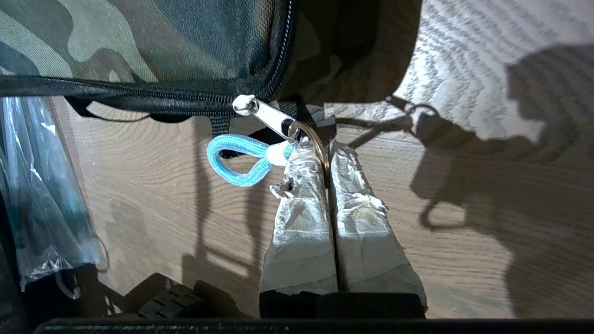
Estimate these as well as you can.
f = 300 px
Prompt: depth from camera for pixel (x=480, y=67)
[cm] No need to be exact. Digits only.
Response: 22

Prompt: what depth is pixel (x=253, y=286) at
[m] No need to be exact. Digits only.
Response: 0.41

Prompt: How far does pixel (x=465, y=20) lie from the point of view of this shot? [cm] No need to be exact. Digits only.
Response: 22

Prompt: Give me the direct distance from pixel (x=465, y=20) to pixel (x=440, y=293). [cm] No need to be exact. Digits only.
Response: 24

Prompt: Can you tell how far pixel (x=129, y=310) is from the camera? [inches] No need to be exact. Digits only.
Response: 24

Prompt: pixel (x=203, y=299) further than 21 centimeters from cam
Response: yes

